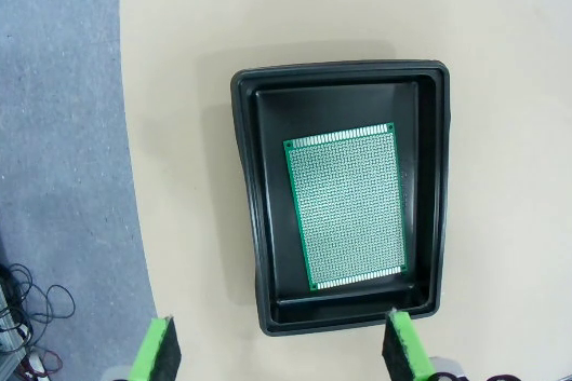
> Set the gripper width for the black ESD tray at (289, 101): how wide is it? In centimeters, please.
The black ESD tray at (289, 101): about 13.2 centimeters.
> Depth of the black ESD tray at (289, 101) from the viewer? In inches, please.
10.1 inches, roughly.
